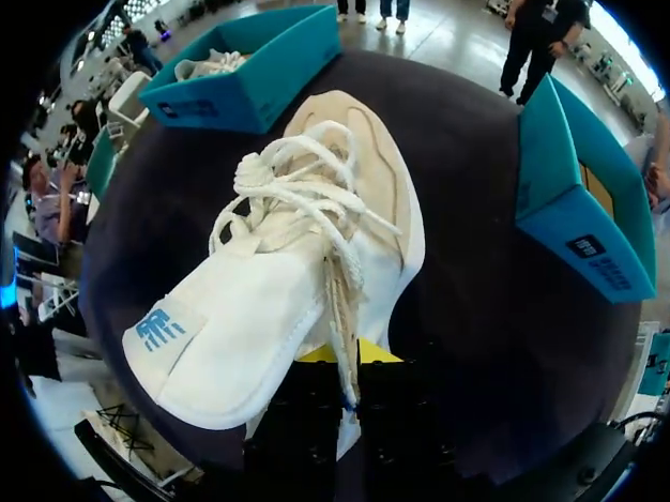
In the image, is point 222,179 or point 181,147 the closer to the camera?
point 222,179

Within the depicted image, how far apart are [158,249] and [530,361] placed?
0.63 meters

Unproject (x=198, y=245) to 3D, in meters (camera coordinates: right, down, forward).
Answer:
(-0.211, -0.009, 0.302)

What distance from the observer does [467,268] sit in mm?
246

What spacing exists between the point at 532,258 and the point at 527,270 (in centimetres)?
2.3

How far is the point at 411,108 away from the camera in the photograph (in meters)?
0.31

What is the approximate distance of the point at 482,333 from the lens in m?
0.23

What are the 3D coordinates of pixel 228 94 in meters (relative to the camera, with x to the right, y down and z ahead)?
(-0.158, -0.225, 0.241)

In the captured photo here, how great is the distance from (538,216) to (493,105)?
0.28 meters

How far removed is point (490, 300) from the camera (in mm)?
233

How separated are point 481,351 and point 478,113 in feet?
1.31

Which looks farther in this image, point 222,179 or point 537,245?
point 222,179

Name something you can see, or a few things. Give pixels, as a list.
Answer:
- shoe (348,206)

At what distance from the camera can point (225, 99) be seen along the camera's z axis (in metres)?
0.25

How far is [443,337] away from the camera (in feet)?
0.77

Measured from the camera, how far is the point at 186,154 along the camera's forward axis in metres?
0.35

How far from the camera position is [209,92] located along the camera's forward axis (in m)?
0.24

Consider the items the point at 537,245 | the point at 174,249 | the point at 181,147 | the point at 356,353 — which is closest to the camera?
the point at 356,353
